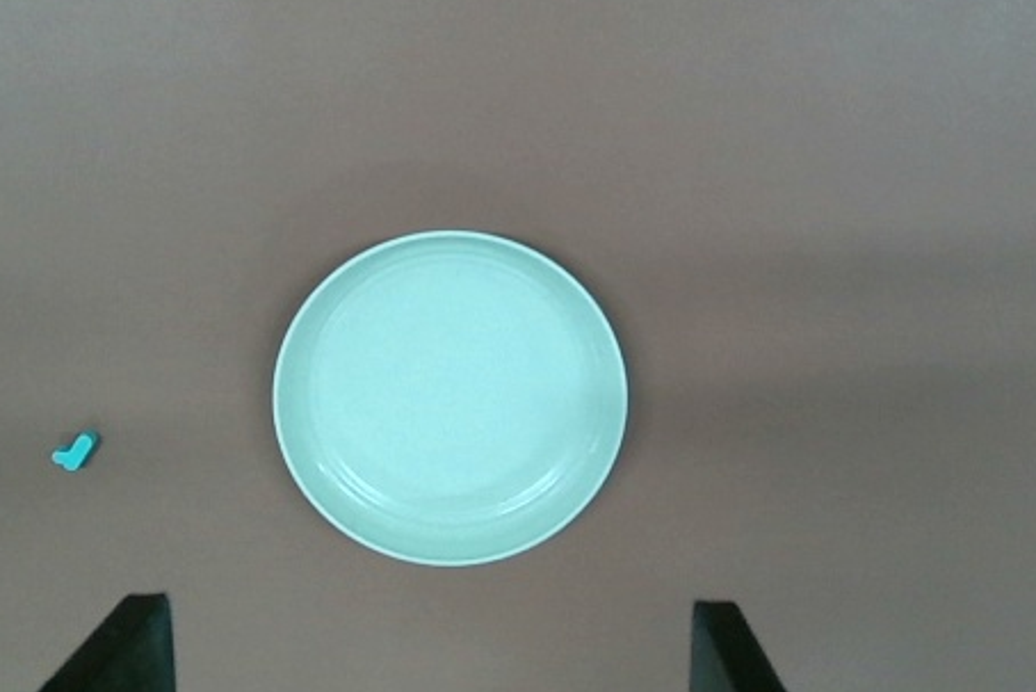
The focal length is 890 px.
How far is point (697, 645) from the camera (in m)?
0.14
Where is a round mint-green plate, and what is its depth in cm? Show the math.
Position in the image: (450, 373)
Edge pixels: (274, 398), (626, 398)
Apparent size = 626 - 274 = 352 px
True size ≈ 19.7 cm
Distance = focal length × true size / apparent size = 890 × 19.7 / 352 = 49.8 cm
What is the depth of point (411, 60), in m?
0.47
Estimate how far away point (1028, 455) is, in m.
0.54
